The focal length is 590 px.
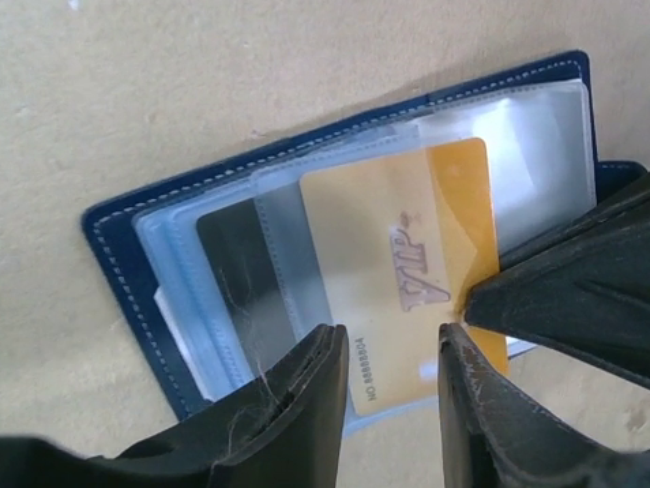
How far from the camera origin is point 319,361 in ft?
0.375

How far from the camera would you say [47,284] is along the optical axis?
0.161m

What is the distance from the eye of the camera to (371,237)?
6.88 inches

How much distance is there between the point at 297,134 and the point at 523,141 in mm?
66

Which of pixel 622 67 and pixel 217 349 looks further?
pixel 622 67

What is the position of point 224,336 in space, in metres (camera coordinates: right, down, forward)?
(-0.027, 0.026, 0.172)

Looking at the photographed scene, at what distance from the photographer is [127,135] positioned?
156 mm

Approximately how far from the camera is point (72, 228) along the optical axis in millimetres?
159

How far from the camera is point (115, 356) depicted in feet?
0.565

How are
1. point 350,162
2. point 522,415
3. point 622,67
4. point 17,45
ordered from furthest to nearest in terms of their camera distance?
point 622,67 → point 350,162 → point 17,45 → point 522,415

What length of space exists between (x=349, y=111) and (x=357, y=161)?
0.018m

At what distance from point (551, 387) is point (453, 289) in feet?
0.316

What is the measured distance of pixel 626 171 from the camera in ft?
0.651

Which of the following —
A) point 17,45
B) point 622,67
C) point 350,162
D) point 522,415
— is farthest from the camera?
point 622,67

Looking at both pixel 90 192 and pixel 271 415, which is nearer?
pixel 271 415

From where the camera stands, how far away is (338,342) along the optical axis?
130 millimetres

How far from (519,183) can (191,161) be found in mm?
95

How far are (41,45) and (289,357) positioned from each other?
0.305 ft

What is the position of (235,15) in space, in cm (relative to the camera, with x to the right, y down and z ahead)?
(-2.3, -5.9, 15.6)

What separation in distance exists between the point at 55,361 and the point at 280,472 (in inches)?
4.35

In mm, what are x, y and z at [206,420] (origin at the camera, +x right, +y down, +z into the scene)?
(-17, 26, 89)

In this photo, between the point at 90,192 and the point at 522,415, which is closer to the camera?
the point at 522,415

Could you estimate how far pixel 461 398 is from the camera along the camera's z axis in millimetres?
91
